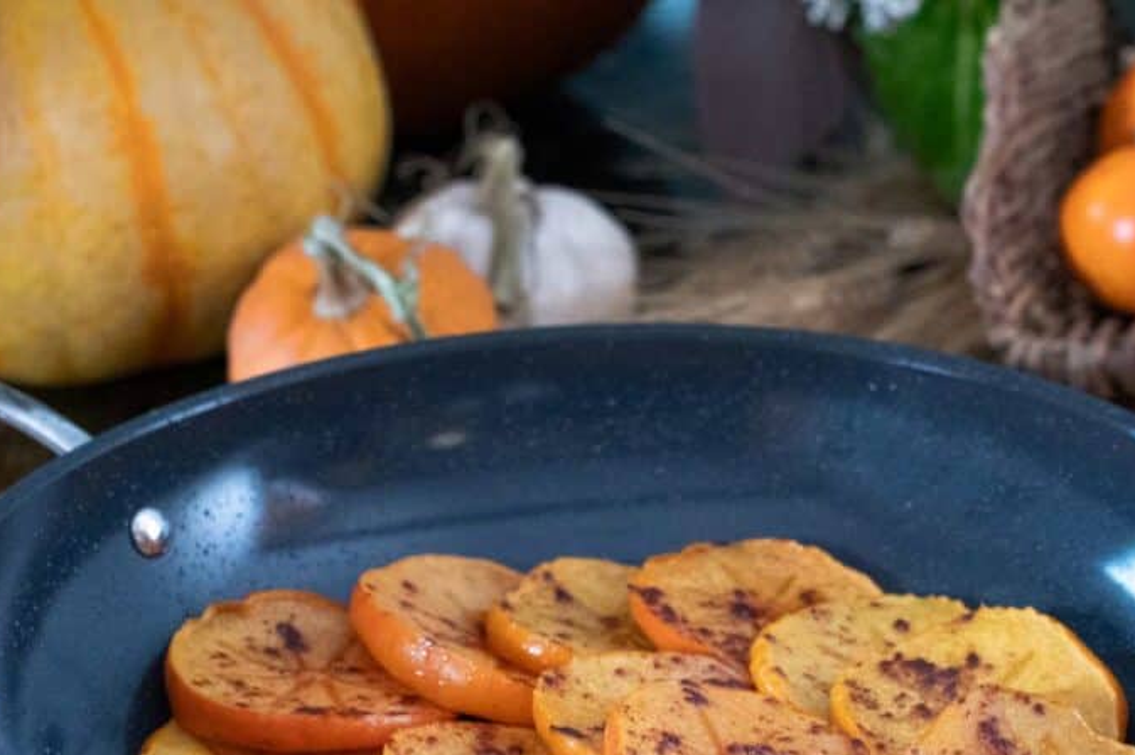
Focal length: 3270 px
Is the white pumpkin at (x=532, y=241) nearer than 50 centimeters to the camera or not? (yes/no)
No.
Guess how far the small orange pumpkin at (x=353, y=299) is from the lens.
Somewhere near 93.2 centimeters.
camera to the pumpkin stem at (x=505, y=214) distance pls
98.6 centimeters, roughly.
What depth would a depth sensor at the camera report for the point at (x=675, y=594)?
It's about 77.5 centimeters away.
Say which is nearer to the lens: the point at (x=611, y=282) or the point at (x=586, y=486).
The point at (x=586, y=486).
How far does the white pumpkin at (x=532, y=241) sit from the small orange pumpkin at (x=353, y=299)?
I'd say 8.5 centimeters.
